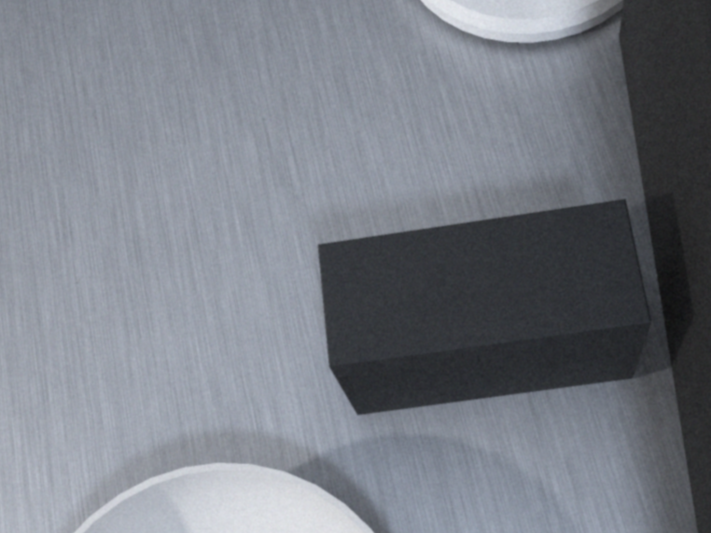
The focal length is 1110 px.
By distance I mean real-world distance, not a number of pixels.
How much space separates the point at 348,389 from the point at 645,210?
17.1cm

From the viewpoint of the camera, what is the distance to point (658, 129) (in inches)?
18.50

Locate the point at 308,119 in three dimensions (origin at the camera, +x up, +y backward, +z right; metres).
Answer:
(0.075, -0.568, -0.024)

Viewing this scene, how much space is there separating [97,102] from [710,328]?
0.344 meters

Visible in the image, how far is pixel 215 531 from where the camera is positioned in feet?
1.591

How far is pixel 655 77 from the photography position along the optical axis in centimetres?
46.4

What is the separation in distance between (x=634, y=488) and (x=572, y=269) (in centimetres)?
11.1

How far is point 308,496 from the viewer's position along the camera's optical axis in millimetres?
462

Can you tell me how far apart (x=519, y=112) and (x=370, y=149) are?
0.250 ft

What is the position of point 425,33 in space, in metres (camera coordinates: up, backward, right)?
(0.121, -0.577, 0.037)

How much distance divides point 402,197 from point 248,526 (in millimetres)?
174

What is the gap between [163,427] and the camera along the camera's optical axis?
519 mm

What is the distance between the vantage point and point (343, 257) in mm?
449

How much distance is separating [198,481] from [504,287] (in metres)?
0.155

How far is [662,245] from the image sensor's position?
1.605ft

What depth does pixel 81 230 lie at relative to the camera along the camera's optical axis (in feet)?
1.849

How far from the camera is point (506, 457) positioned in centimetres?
49.2

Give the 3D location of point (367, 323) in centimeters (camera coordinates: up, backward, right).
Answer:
(-2.2, -43.7, 0.5)
